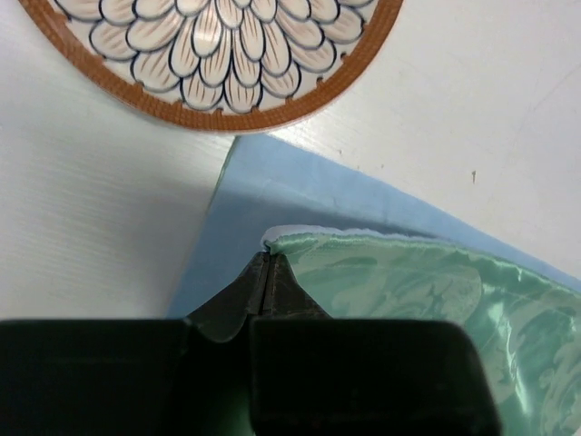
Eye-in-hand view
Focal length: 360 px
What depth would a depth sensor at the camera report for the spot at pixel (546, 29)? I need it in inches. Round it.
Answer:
That's 11 inches.
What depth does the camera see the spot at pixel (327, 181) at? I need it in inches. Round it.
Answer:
10 inches or so.
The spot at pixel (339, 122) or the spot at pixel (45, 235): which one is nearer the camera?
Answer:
The spot at pixel (45, 235) is closer to the camera.
